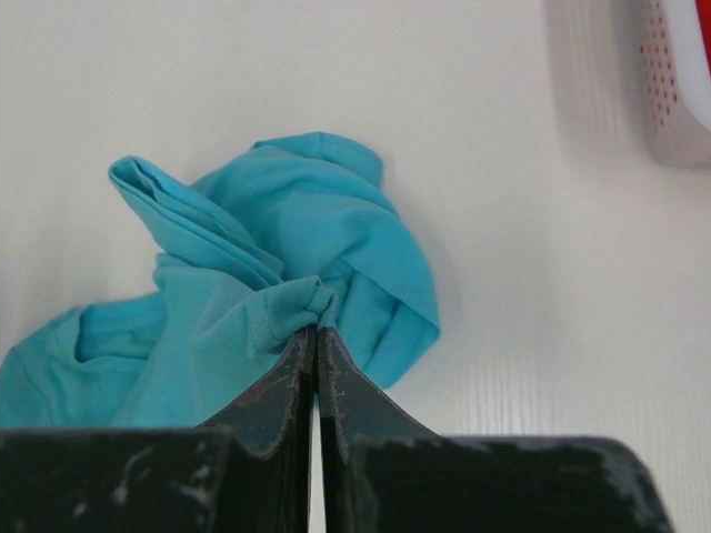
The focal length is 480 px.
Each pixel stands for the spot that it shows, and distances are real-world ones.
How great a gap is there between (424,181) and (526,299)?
0.347 ft

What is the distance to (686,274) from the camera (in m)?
0.319

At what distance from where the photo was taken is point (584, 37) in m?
0.365

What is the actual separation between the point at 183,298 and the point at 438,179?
0.191m

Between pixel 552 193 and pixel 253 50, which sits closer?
pixel 552 193

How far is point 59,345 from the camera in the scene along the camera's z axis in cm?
32.2

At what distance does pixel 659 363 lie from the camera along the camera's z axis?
307 mm

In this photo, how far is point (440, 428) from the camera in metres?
0.305

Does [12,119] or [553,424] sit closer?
[553,424]

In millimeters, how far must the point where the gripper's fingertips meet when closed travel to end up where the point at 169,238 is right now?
167

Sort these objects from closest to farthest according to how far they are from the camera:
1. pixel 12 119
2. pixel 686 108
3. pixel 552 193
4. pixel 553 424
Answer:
1. pixel 686 108
2. pixel 553 424
3. pixel 552 193
4. pixel 12 119

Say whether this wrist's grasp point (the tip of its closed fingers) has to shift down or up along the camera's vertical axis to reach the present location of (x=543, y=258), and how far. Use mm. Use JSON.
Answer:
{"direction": "up", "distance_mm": 27}

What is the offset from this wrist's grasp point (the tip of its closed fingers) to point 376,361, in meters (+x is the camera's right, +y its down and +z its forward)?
(0.025, 0.039, 0.160)

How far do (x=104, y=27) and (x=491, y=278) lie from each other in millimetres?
377

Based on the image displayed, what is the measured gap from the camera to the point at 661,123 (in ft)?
0.998

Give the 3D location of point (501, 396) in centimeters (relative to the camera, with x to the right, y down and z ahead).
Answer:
(9.2, 8.3, 30.8)

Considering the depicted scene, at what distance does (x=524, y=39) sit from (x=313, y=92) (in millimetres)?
164

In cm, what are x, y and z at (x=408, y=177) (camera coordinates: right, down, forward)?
(3.7, -6.4, 34.6)

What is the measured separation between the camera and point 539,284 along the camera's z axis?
0.323m

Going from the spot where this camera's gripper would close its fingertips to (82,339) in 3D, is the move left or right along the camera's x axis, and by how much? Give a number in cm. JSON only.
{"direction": "left", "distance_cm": 18.0}

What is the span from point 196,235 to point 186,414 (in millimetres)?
105

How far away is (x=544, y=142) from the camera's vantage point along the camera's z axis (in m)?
0.347

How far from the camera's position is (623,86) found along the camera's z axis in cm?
35.3

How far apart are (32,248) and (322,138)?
23.5cm

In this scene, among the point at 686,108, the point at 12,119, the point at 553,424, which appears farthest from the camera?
the point at 12,119

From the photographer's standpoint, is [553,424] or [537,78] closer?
[553,424]

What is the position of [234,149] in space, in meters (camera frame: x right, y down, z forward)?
(-0.092, -0.089, 0.360)
